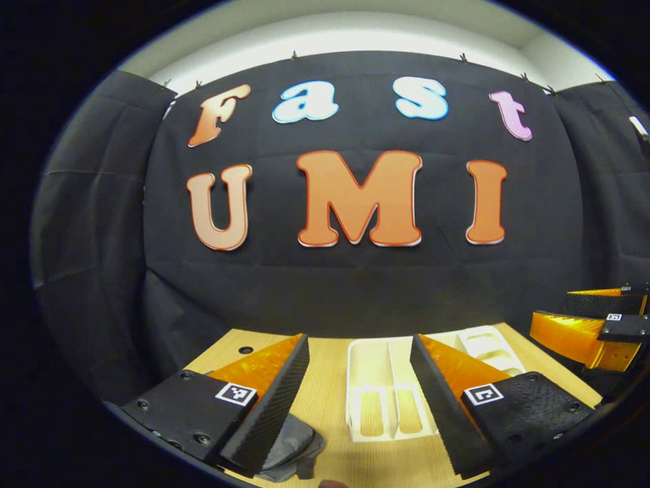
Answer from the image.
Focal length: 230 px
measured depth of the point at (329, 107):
61.5 cm
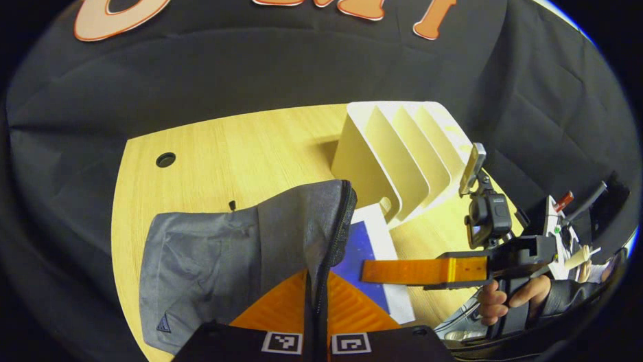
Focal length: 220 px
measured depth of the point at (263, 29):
40.0 cm
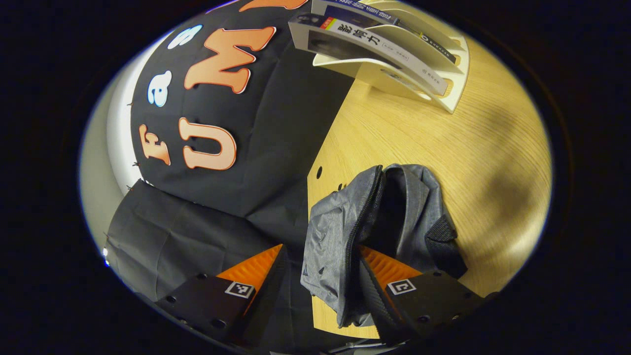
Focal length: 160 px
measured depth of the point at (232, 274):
7.6 cm
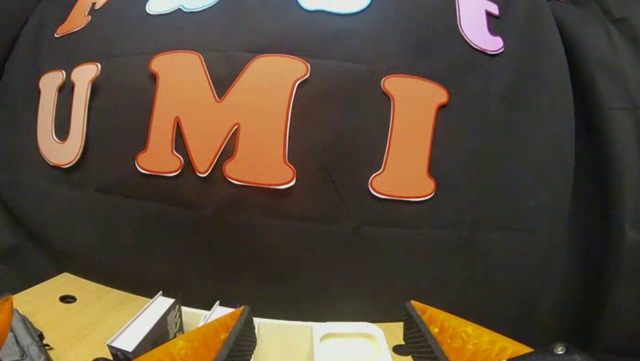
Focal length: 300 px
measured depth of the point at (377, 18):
57.5 cm
